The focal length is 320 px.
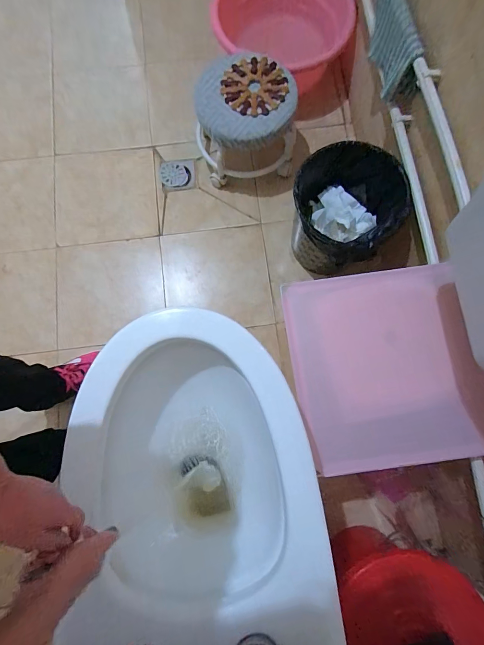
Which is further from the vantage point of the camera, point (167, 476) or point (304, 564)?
point (167, 476)

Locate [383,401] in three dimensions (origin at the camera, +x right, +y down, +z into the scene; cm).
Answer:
(25.3, 14.2, 57.0)

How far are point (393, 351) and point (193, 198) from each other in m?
0.696

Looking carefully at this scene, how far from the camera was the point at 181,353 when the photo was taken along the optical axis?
0.564 metres

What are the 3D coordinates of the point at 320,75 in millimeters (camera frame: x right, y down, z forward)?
(224, -700, 905)

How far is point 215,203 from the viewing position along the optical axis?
0.940m

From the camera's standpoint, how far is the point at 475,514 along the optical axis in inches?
27.02

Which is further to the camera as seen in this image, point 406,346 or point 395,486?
point 395,486

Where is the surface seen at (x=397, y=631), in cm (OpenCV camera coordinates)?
(25.4, 50.5, 52.2)

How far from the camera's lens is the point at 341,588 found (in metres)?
0.563

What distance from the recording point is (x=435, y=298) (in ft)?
1.909

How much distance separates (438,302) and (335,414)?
0.277 m

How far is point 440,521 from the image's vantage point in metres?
0.730

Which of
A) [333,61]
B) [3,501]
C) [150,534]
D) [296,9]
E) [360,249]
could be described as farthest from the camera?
[296,9]

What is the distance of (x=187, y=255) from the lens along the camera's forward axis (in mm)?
915

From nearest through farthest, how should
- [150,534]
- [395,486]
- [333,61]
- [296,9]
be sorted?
[150,534], [395,486], [333,61], [296,9]

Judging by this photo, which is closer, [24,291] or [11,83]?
[24,291]

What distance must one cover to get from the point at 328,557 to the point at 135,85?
128.1 centimetres

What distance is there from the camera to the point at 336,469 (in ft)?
1.831

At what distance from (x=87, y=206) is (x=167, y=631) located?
99.7cm

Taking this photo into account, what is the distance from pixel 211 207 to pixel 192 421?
0.623 meters

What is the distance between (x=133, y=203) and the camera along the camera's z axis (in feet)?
3.123

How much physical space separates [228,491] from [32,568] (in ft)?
1.107
